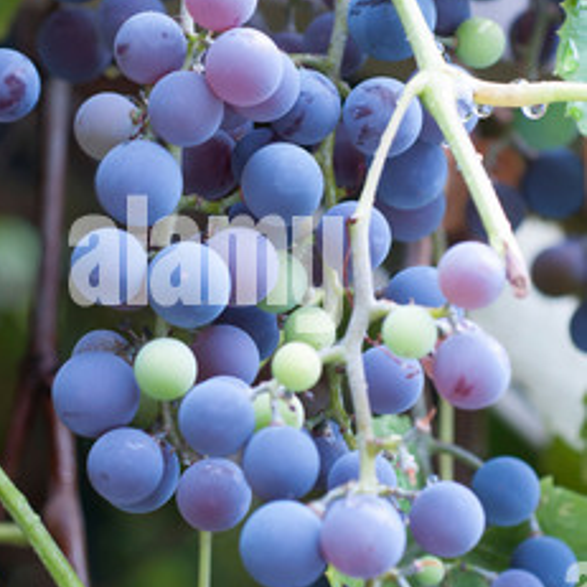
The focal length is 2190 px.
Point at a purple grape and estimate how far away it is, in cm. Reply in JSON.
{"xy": [95, 395], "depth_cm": 37.1}
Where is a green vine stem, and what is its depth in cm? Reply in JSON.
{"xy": [72, 580], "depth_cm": 38.9}
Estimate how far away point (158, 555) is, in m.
0.693
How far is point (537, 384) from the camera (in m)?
0.662
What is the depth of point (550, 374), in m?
0.666
